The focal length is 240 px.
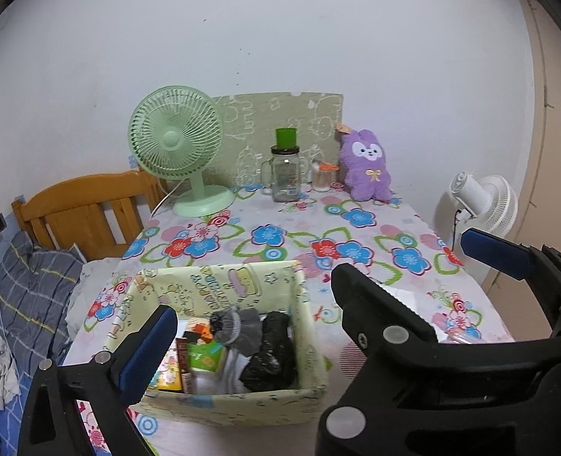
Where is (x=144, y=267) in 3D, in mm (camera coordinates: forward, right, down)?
(406, -266, 76)

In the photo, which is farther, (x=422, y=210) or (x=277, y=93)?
(x=422, y=210)

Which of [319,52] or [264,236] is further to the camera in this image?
[319,52]

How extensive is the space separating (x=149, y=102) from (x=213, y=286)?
40.4cm

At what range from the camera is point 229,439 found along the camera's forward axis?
0.17 meters

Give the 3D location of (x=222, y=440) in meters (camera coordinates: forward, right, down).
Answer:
(0.162, -0.057, 0.214)

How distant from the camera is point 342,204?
60.6cm

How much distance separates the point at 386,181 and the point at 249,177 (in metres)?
0.41

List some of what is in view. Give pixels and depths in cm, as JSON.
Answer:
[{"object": "wooden headboard", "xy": [86, 209], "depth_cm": 68.4}, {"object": "grey sock", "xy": [239, 329], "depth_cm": 23.2}, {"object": "small orange-lidded jar", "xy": [324, 176], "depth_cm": 65.4}, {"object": "pale yellow fabric storage box", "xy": [233, 402], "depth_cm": 13.0}, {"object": "green lid", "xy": [286, 138], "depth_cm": 55.0}, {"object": "green desk fan", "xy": [179, 151], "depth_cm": 44.9}]

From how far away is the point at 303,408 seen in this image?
14.7 centimetres

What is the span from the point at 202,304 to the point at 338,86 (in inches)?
26.16

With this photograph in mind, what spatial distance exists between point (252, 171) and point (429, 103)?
2.149 ft

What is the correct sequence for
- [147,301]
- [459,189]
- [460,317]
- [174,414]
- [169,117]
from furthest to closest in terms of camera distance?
[459,189] → [169,117] → [460,317] → [147,301] → [174,414]

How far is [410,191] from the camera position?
2.560ft

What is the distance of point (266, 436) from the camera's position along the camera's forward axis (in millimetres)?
169

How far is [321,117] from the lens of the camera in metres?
0.65

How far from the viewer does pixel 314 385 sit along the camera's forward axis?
0.15 metres

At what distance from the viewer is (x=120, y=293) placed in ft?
1.12
